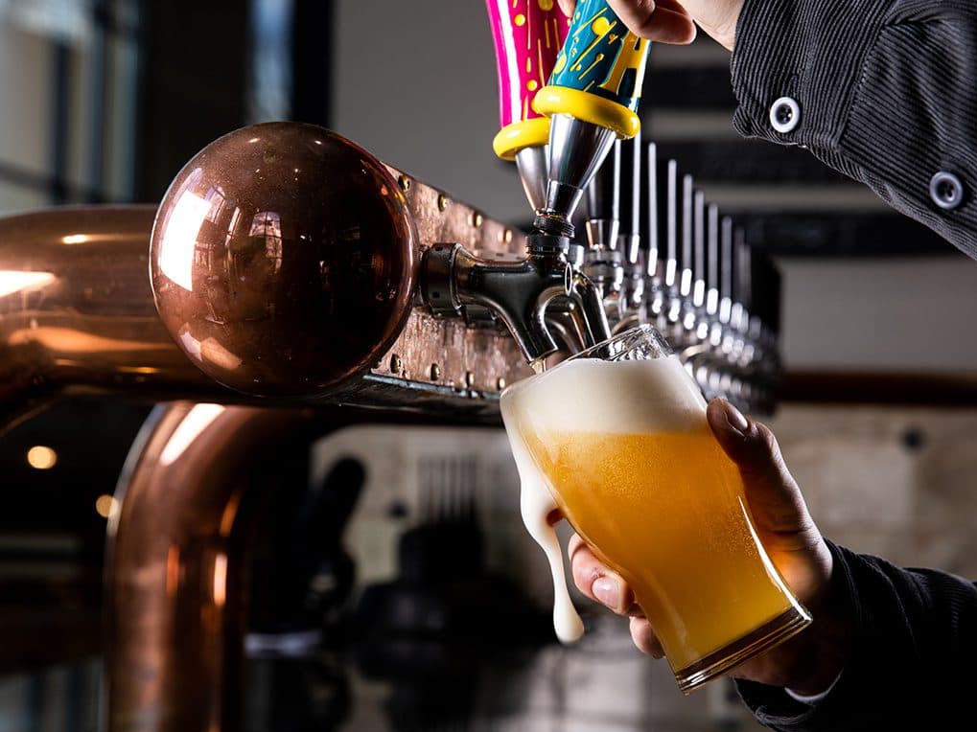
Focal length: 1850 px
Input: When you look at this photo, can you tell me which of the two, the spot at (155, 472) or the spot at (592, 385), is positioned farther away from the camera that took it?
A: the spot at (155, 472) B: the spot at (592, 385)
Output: A
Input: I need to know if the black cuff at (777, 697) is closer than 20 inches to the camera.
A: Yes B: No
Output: B
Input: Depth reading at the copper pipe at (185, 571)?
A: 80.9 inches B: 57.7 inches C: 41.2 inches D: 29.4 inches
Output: C
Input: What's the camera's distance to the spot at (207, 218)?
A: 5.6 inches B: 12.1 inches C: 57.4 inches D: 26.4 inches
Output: D
